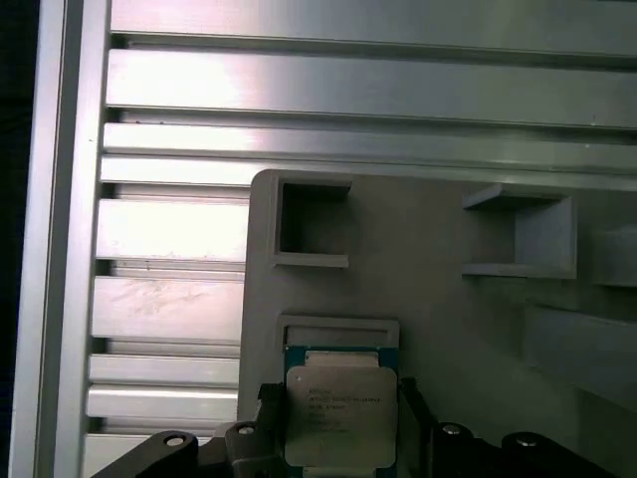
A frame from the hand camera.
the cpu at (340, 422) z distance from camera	0.15 metres
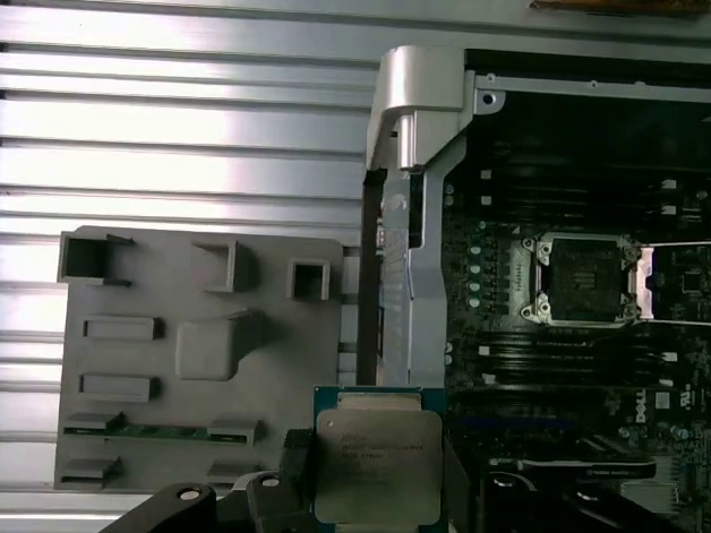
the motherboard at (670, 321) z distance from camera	0.36 metres
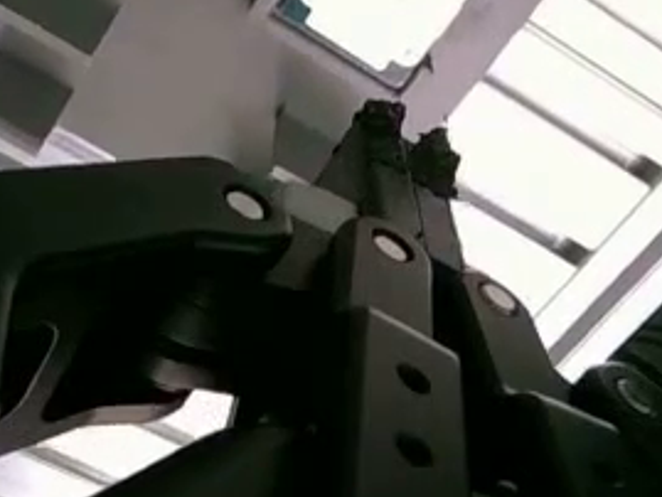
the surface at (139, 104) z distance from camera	0.32 metres
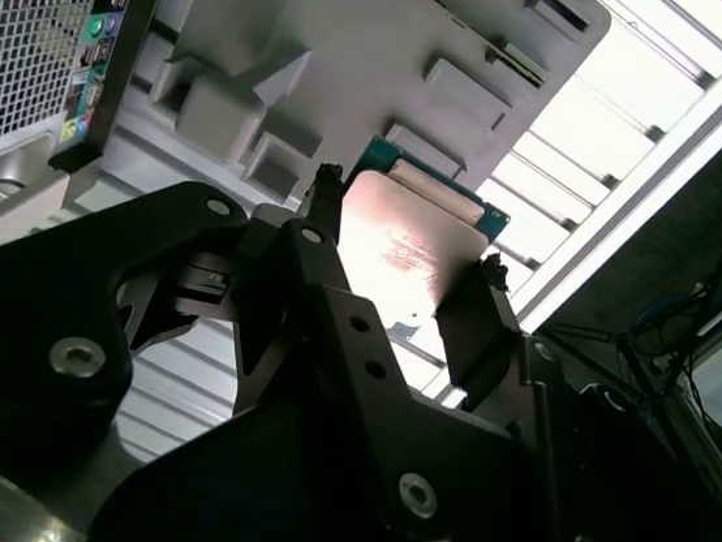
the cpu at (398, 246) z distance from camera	0.14 metres
